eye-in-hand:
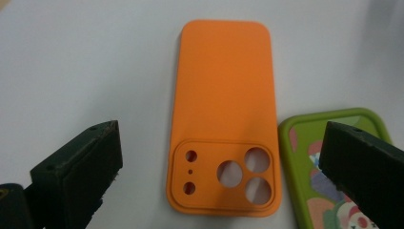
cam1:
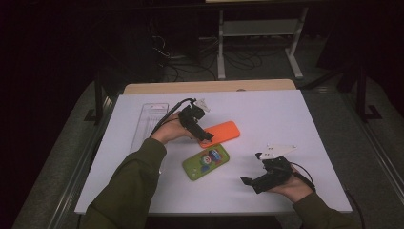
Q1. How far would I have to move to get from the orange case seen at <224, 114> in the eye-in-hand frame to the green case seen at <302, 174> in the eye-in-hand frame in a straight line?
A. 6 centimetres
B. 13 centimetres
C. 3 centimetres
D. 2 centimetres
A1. A

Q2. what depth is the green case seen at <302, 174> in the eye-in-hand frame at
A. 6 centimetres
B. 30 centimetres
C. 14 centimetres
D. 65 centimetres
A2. C

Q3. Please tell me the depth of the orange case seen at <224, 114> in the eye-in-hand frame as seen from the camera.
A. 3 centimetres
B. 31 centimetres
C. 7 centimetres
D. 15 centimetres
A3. D

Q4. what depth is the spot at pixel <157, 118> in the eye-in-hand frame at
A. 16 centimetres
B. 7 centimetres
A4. A

